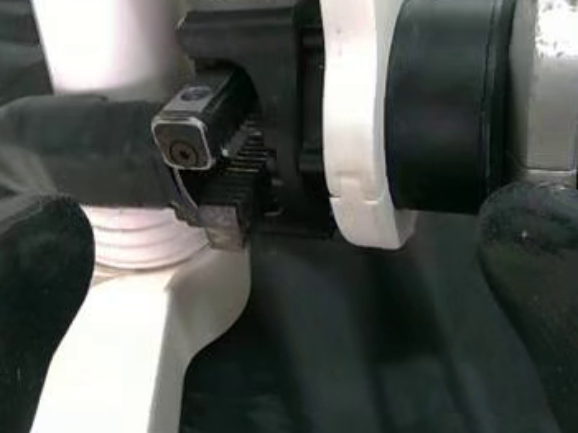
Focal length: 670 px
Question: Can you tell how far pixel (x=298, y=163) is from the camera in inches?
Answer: Roughly 5.0 in from the viewpoint.

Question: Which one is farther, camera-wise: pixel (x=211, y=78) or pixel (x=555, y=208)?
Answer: It would be pixel (x=211, y=78).

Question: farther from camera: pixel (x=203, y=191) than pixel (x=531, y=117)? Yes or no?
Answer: Yes

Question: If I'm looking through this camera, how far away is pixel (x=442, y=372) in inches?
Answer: Around 7.4 in.

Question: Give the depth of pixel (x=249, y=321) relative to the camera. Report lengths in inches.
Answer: The depth is 8.1 in.

